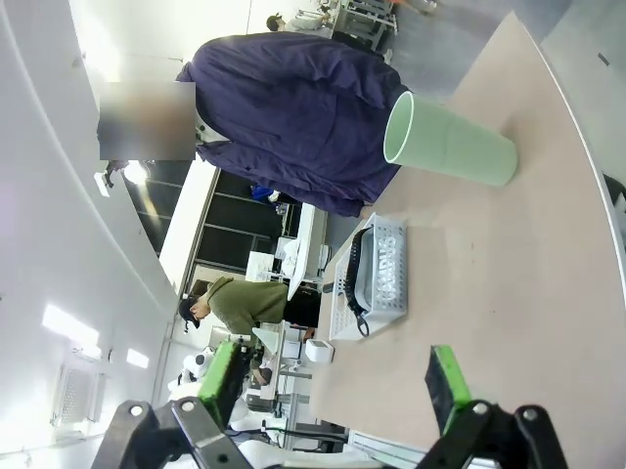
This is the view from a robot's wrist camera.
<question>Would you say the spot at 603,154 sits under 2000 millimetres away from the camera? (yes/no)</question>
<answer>Yes.</answer>
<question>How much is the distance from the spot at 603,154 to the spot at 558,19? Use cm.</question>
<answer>Approximately 68.6 centimetres.</answer>
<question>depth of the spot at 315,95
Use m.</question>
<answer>Approximately 0.742 metres.</answer>
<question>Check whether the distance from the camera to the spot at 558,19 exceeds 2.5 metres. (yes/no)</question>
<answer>No.</answer>
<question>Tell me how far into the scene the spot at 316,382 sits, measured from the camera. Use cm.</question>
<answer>Approximately 116.0 centimetres.</answer>
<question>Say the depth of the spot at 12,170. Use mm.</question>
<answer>Approximately 1885 millimetres.</answer>
